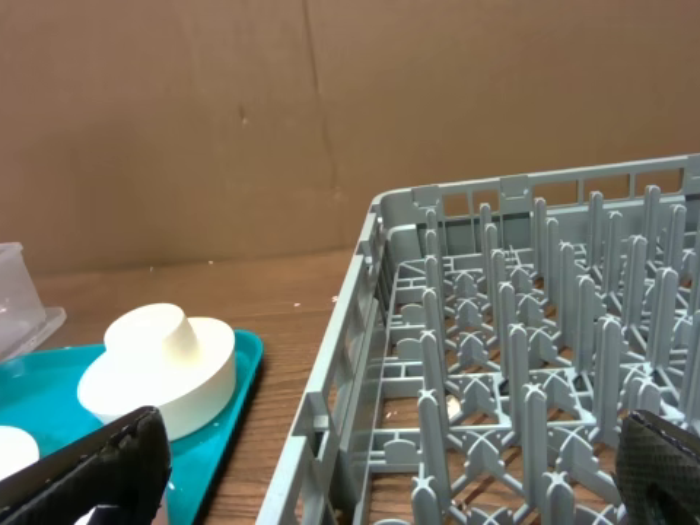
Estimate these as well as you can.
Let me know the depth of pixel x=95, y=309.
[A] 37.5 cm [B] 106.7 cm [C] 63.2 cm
[C] 63.2 cm
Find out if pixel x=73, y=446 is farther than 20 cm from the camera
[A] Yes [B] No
[B] No
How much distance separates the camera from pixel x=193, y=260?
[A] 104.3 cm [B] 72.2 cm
[B] 72.2 cm
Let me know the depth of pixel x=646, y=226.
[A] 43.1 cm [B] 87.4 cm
[A] 43.1 cm
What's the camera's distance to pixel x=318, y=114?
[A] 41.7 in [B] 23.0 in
[B] 23.0 in
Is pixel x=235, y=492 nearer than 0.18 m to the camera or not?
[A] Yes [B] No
[B] No
